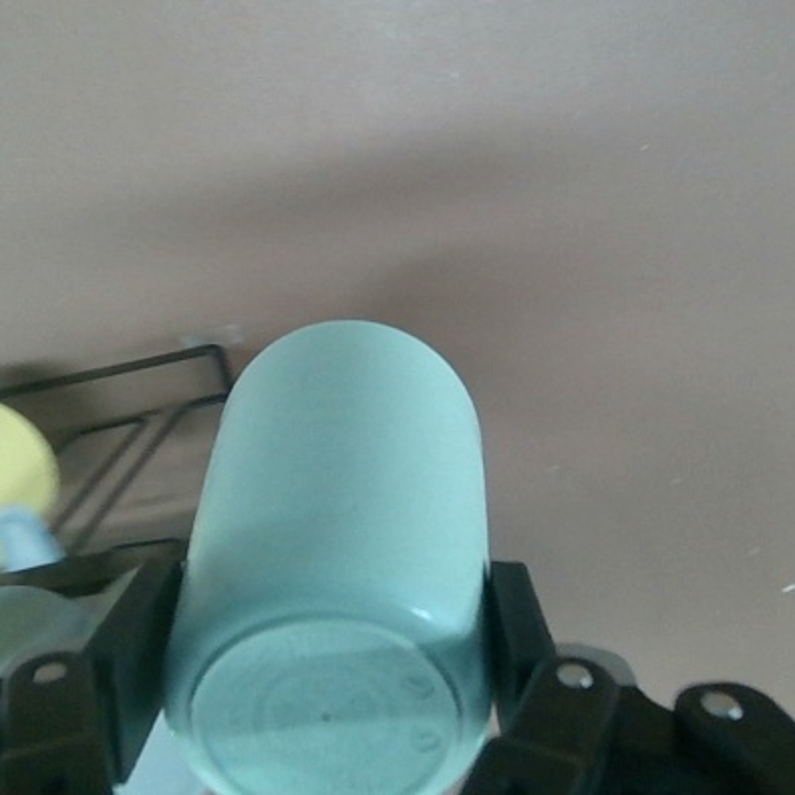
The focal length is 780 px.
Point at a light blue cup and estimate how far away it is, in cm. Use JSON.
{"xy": [327, 669], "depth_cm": 12.0}
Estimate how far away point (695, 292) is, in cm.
39.6
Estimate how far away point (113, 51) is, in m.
0.37
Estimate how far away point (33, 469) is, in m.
0.34
